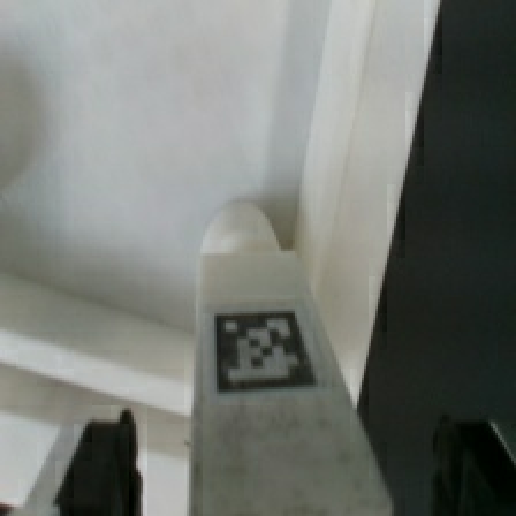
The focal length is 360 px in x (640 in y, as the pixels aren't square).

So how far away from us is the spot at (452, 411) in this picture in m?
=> 0.172
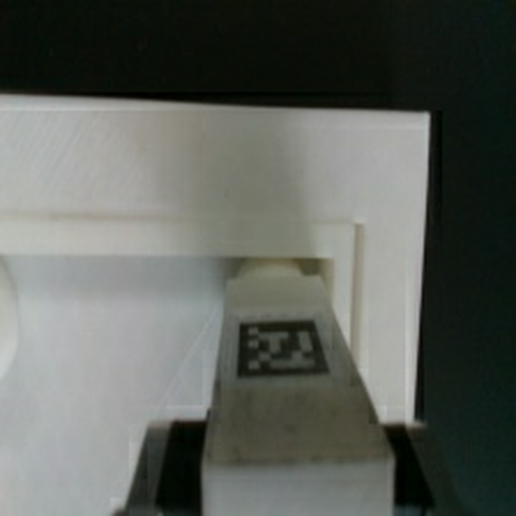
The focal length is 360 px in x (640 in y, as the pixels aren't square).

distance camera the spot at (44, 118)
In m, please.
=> 0.109
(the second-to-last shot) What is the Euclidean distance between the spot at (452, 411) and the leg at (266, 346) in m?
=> 0.131
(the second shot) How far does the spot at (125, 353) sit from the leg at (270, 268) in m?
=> 0.066
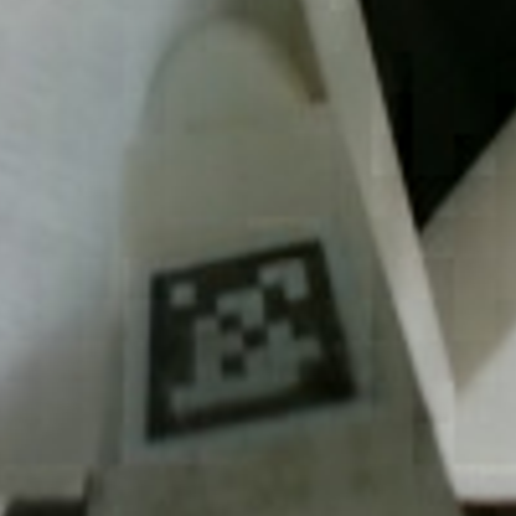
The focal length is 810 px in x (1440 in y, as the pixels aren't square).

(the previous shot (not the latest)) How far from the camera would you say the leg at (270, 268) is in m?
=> 0.122
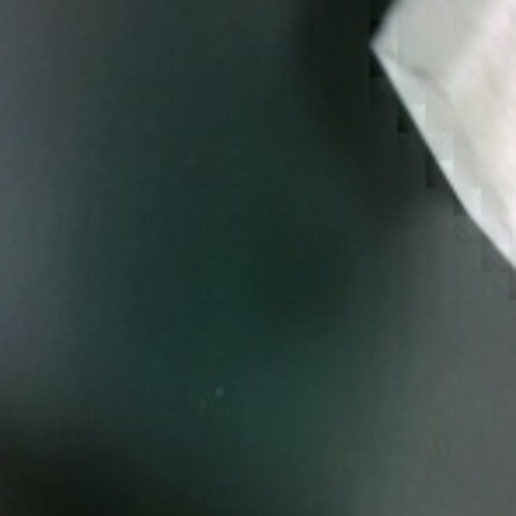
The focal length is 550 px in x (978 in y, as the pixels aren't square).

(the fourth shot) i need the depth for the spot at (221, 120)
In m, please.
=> 0.113
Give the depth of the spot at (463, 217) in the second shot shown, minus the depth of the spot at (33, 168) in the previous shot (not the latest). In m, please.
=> 0.022
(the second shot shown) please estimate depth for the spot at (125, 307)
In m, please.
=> 0.144
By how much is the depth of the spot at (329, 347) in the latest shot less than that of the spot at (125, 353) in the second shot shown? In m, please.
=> 0.022
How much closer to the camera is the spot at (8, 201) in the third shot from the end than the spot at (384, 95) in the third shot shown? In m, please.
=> 0.034
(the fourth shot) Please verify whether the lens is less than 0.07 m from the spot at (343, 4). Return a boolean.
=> False
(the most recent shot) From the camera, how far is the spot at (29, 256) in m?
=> 0.114
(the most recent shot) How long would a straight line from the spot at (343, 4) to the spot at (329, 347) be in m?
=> 0.041
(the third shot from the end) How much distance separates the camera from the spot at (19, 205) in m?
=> 0.112
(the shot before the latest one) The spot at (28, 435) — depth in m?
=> 0.137
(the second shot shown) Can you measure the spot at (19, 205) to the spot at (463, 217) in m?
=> 0.161
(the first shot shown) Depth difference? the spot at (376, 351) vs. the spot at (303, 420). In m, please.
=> 0.095
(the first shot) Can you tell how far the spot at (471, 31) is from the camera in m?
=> 0.145
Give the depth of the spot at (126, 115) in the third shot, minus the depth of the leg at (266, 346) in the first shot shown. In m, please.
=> 0.046
